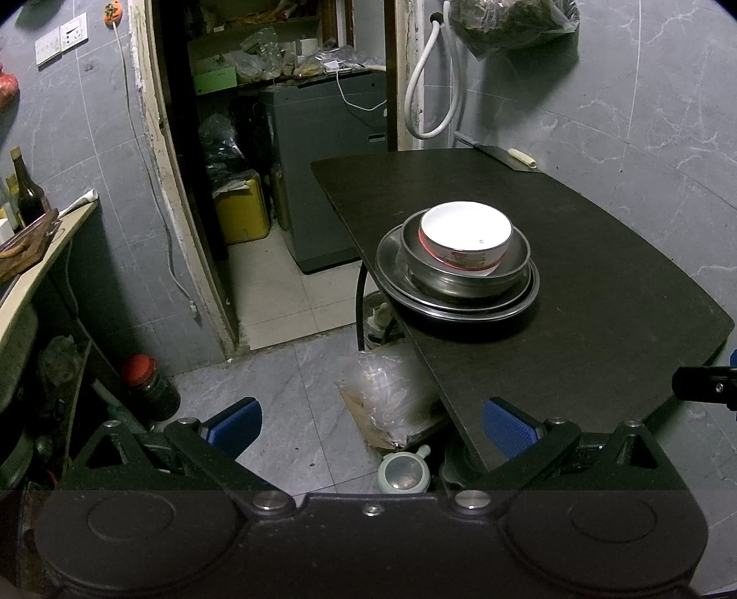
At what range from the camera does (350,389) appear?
77.4cm

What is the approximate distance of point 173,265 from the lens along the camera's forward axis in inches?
36.93

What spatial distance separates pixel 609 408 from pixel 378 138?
134.4 cm

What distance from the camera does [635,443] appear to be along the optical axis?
66 mm

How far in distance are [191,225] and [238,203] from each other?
0.84 m

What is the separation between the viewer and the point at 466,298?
28.8 cm

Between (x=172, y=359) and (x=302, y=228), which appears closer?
(x=172, y=359)

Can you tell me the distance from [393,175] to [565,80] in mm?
423

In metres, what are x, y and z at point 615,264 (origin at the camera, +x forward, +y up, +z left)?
(0.390, 0.068, -0.338)

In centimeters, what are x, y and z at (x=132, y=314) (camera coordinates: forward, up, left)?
(96.0, -0.4, 81.5)

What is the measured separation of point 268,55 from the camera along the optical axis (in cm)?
154.3

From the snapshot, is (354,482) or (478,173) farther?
(354,482)

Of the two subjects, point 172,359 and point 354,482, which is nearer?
point 354,482

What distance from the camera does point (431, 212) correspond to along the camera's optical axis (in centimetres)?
33.0

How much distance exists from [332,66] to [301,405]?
4.402 ft

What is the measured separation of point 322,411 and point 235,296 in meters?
0.76

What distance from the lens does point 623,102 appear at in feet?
1.27

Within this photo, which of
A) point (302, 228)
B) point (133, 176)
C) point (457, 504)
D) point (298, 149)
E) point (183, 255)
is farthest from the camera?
point (302, 228)

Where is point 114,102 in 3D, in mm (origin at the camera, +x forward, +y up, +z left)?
(566, 546, 666)

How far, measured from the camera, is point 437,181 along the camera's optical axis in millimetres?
581

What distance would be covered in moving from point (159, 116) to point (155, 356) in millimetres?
846

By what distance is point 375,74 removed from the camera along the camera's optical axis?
1.12 meters

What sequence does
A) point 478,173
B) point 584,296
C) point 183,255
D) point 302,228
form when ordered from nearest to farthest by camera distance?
point 584,296
point 478,173
point 183,255
point 302,228
